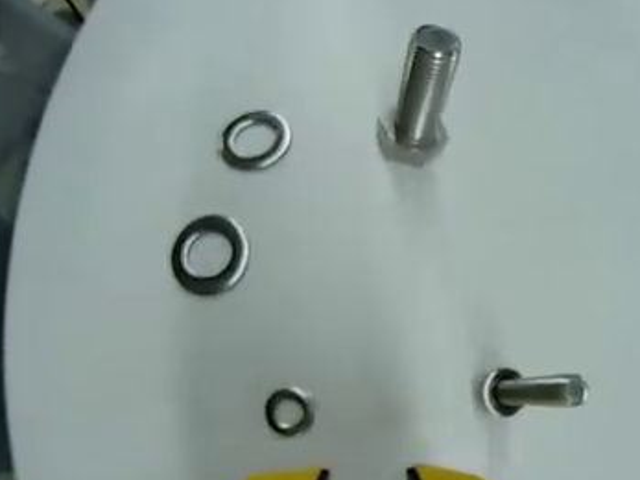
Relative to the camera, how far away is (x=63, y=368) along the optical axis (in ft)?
0.49

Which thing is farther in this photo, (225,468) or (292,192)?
(292,192)

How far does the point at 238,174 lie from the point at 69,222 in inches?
3.78

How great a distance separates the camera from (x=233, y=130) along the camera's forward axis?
0.19 m

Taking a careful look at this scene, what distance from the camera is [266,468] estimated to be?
5.12 inches

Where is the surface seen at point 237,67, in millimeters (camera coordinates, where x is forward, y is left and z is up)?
(206, 48, 100)

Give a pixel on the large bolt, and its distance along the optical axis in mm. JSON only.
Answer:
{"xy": [421, 93], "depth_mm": 139}

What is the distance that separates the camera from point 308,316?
5.96 inches

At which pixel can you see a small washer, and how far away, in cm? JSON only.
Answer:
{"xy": [286, 410], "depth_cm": 13.8}

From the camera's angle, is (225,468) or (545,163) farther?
(545,163)

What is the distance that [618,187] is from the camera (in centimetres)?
16.9

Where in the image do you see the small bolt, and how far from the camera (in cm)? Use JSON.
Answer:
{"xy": [539, 390], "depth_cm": 9.7}

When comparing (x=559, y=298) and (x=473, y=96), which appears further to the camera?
(x=473, y=96)

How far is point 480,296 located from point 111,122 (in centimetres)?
21.5

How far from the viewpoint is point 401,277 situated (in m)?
0.15

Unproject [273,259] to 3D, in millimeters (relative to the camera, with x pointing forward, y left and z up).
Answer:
(161, 19, -8)

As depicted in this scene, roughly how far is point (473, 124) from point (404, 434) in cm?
15.0

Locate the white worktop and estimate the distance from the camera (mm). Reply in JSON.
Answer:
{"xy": [633, 124], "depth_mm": 187}

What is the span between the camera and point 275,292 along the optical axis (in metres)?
0.16

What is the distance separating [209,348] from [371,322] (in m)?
0.07

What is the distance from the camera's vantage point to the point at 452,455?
0.13 meters
